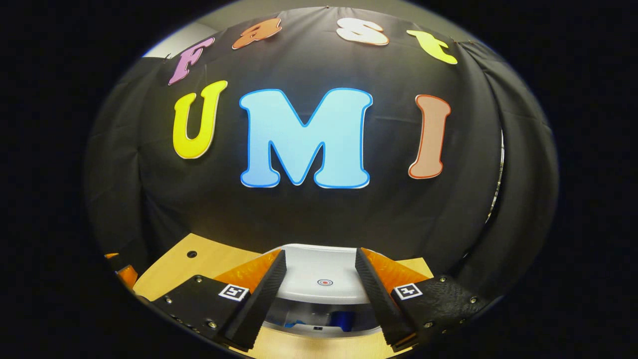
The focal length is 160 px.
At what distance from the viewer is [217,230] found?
537 mm

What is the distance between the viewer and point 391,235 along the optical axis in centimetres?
49.8

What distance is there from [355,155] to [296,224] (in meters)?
0.293

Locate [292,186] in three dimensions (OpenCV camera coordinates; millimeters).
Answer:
(-75, 6, 430)

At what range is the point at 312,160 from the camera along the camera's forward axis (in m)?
0.391

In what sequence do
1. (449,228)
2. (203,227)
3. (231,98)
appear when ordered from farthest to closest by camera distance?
(203,227) > (449,228) > (231,98)

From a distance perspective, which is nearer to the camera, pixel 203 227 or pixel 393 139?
pixel 393 139

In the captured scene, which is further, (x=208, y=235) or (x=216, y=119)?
(x=208, y=235)

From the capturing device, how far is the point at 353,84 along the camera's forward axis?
1.100 feet

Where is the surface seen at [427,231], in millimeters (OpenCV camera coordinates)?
(414, 205, 489)

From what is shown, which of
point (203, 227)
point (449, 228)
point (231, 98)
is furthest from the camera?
point (203, 227)

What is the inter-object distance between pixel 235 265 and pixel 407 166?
71.4cm

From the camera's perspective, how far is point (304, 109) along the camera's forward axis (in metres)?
0.360

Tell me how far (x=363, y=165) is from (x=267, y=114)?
0.957ft

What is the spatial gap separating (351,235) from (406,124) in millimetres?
420

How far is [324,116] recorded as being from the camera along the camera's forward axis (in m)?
0.355

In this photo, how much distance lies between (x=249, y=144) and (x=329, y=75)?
303 mm

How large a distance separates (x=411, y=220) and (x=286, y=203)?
42.0 centimetres

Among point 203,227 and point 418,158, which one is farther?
point 203,227

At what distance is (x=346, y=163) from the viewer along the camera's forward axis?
0.393 meters

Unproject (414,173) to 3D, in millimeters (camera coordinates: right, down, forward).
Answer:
(281, -39, 414)

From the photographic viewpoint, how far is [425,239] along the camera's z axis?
501 millimetres

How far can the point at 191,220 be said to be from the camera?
1.750 feet
